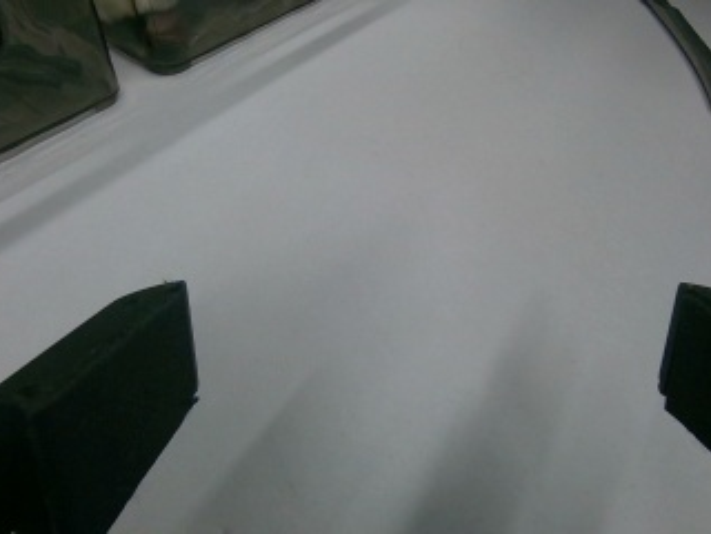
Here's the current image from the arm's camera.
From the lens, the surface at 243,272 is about 149 millimeters away.
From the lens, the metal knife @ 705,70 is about 247 millimeters away.
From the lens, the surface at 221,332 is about 136 millimeters away.
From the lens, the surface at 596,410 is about 133 millimeters away.
